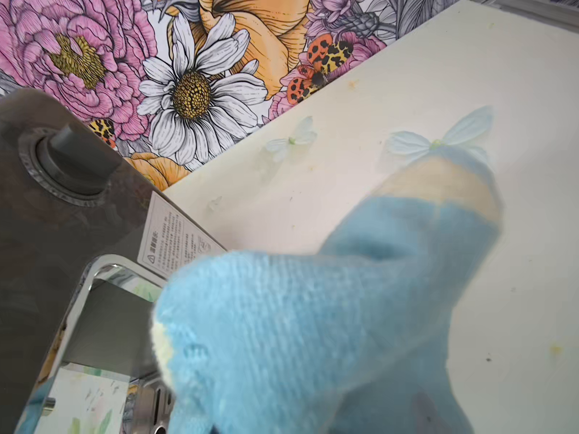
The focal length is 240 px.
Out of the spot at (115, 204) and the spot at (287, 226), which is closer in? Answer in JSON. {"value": "spot at (115, 204)"}
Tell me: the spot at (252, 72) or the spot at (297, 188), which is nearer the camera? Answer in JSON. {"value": "spot at (297, 188)"}
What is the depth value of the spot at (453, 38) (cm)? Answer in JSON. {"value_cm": 42.0}
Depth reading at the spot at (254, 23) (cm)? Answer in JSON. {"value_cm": 47.5}
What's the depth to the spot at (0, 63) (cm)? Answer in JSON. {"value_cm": 43.7}
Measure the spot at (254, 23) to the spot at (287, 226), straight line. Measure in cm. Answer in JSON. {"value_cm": 38.6}
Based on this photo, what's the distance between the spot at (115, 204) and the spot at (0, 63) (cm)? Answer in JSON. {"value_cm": 60.5}
